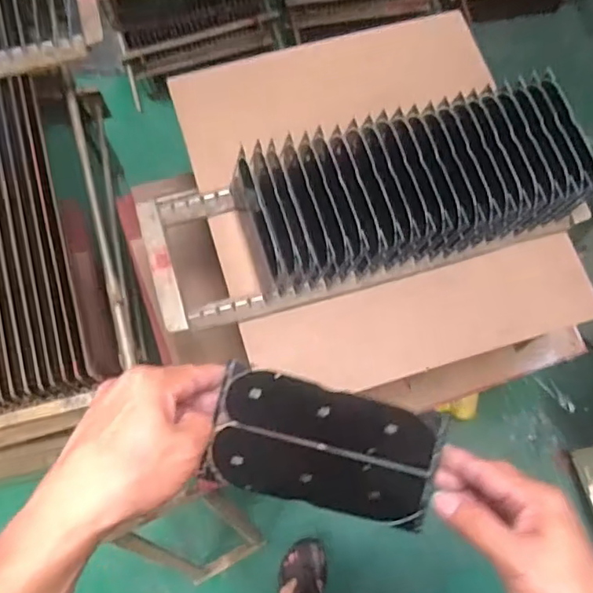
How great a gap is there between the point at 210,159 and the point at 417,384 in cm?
44.4

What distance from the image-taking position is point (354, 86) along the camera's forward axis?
2.625ft

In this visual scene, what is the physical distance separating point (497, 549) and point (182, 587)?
1133mm

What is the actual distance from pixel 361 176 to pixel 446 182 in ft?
0.313

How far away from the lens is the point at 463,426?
57.02 inches

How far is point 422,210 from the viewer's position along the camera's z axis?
0.644m

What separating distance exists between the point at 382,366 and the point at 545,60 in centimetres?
162.0

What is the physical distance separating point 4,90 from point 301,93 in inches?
15.02

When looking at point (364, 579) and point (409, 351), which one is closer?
point (409, 351)

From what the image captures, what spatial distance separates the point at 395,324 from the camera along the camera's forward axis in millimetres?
697

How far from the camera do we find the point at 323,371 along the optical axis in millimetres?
703

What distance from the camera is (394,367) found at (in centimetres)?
69.3

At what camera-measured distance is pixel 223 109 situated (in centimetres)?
80.4

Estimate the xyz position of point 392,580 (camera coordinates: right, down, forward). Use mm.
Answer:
(217, 643, 1266)

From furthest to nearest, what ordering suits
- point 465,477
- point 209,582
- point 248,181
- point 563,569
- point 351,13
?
point 351,13, point 209,582, point 248,181, point 465,477, point 563,569

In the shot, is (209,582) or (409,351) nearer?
(409,351)

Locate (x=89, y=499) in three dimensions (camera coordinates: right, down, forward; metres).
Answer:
(-0.104, 0.102, 0.289)

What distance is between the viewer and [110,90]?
1701 mm

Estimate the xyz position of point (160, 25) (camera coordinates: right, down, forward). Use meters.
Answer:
(-0.339, -0.677, 1.499)

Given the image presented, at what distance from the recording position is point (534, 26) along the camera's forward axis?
1890mm

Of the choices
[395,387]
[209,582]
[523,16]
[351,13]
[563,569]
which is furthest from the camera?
[523,16]

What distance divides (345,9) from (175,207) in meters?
1.130

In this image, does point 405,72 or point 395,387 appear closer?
point 405,72
